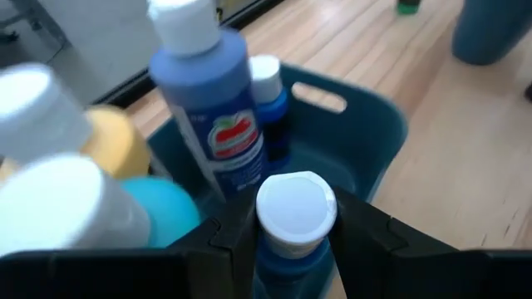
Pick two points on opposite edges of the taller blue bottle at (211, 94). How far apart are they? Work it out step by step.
Real size ≈ 4.1 cm
Edges: (167, 103), (250, 88)
Size in the image = √((250 - 167)² + (103 - 88)²) = 84 px
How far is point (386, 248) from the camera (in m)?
0.059
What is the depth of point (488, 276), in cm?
3.5
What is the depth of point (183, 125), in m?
0.141
